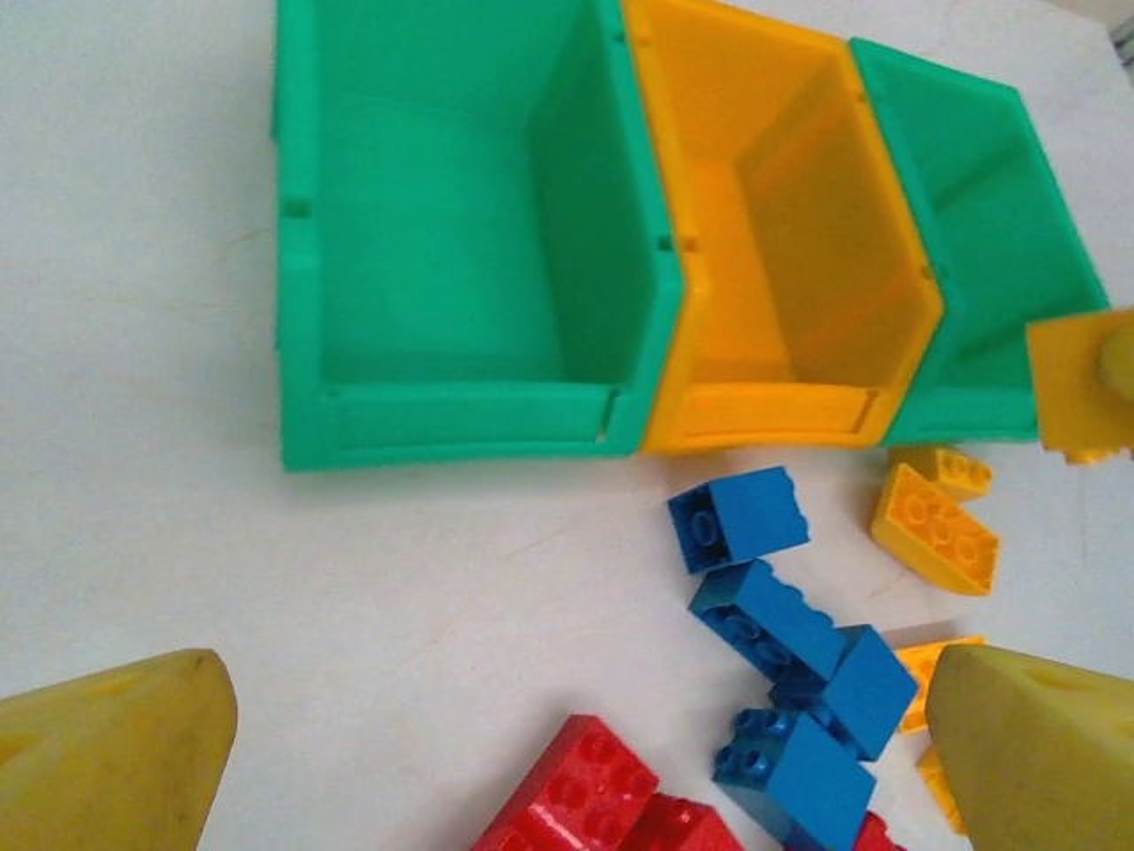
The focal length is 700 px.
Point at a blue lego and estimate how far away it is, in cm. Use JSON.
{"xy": [741, 518], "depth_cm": 26.0}
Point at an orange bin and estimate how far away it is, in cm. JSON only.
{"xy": [812, 300], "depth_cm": 32.4}
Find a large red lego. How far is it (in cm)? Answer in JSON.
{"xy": [580, 798], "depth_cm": 21.4}
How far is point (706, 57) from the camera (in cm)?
29.9
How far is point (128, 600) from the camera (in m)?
0.203
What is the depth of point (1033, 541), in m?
0.368
